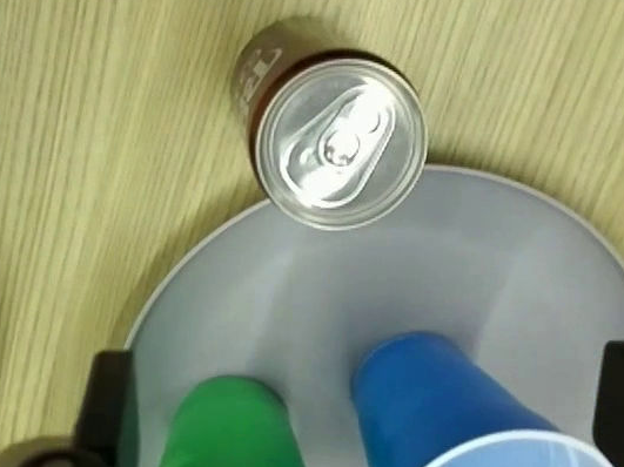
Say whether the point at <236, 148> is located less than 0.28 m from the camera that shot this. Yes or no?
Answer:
No
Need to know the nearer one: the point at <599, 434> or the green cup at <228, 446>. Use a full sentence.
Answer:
When the point at <599, 434> and the green cup at <228, 446> are compared by distance to the camera, the closer is the point at <599, 434>.
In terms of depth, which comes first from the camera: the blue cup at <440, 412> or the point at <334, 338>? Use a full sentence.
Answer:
In this photo, of the blue cup at <440, 412> and the point at <334, 338>, the one closer to the camera is the blue cup at <440, 412>.
